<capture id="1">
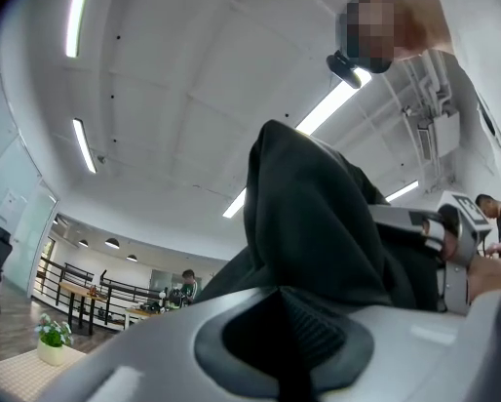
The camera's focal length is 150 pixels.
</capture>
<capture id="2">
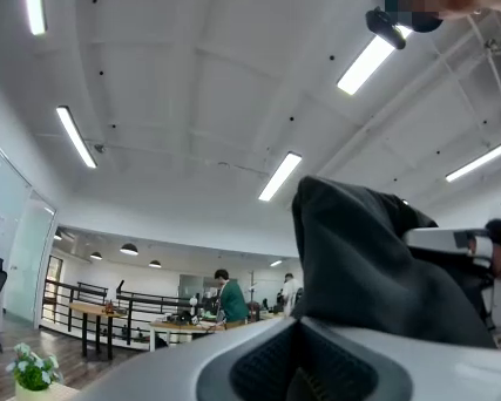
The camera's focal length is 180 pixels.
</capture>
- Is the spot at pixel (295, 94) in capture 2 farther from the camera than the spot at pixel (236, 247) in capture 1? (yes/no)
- no
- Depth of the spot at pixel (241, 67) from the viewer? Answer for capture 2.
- roughly 2.11m
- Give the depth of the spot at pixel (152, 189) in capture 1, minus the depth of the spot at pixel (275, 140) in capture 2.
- 0.81m
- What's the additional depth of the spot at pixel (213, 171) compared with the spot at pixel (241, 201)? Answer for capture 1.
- roughly 0.63m
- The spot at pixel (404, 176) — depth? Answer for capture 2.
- roughly 2.81m
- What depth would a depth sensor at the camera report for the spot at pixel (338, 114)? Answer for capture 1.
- roughly 1.96m
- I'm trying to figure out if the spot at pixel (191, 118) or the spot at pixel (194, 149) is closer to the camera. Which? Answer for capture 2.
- the spot at pixel (191, 118)
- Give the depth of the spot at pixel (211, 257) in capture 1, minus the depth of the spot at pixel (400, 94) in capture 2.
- 2.04m
